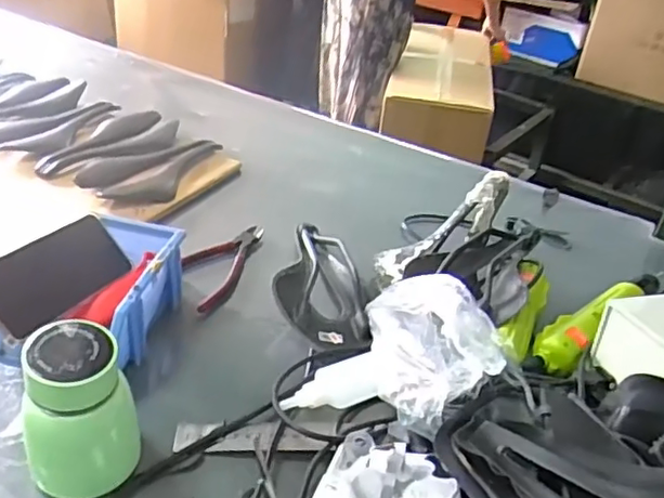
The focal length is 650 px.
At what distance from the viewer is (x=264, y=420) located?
21.42 inches

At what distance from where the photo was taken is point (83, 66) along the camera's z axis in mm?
1256

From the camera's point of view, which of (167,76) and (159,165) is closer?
(159,165)

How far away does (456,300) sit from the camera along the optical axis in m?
0.56

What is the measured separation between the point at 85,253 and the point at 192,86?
74.0cm

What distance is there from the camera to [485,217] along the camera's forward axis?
76.1 cm

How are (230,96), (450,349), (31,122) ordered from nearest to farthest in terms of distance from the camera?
(450,349) → (31,122) → (230,96)

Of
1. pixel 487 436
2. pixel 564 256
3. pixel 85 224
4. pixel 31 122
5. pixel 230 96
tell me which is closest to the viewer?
pixel 487 436

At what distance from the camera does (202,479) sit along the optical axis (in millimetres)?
504

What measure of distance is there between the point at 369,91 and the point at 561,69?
96.5 centimetres

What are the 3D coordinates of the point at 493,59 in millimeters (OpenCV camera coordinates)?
(611, -722, 2498)

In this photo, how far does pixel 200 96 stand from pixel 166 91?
0.07 metres

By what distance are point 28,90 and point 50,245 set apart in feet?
1.93

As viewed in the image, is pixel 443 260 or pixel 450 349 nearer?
pixel 450 349

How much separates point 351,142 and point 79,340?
734mm

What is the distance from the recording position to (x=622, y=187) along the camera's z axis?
105.80 inches

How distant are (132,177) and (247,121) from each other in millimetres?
354

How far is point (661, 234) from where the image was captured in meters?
0.88

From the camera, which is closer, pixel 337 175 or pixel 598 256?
pixel 598 256

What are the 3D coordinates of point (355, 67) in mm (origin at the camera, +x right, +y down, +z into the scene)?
(77, -594, 2128)

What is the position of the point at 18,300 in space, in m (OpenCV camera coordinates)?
(-0.276, 0.045, 0.557)

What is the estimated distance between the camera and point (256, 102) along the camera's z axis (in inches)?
49.22

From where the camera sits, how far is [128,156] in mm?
897
